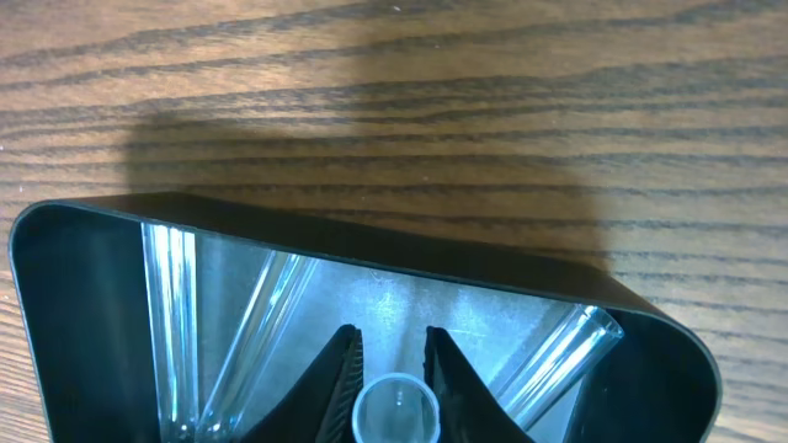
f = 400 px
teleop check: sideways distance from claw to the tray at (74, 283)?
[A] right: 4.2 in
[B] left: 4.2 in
B
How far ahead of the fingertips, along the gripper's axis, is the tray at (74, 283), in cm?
2.5 cm
